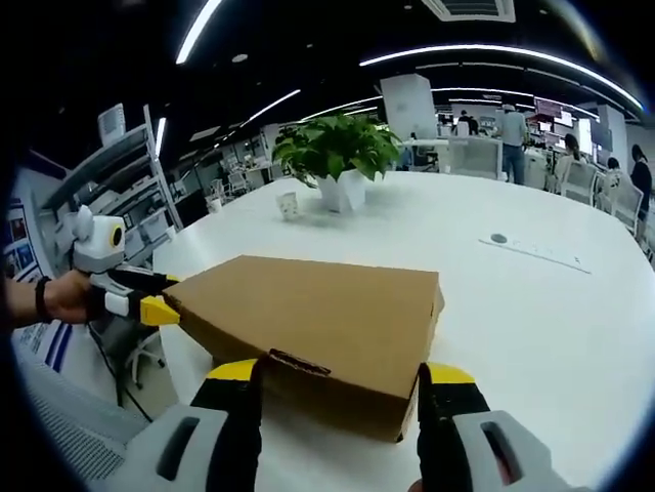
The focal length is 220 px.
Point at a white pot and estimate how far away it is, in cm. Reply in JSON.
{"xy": [344, 195], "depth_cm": 63.0}
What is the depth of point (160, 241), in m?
1.517
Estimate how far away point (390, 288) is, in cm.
16.0
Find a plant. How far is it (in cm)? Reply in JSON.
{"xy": [329, 146], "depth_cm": 52.3}
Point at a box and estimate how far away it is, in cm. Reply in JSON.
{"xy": [344, 330], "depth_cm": 12.0}
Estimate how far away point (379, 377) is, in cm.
8.6
